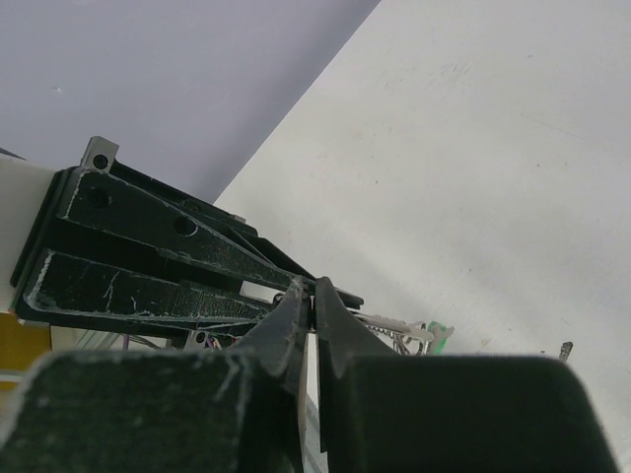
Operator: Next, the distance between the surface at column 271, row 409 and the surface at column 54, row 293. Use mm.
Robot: 125
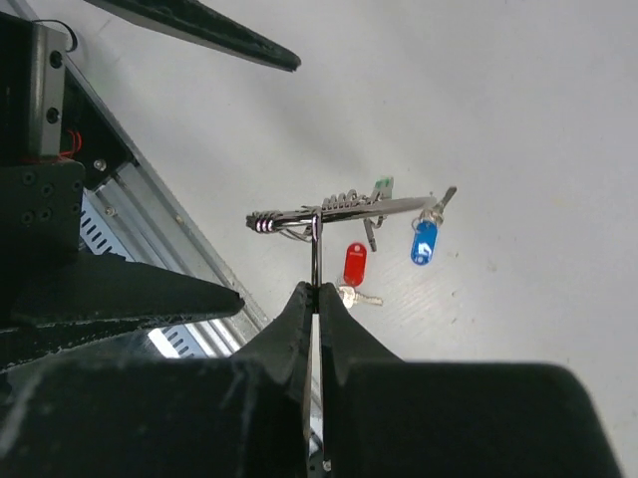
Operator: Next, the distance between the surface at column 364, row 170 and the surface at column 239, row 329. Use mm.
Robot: 234
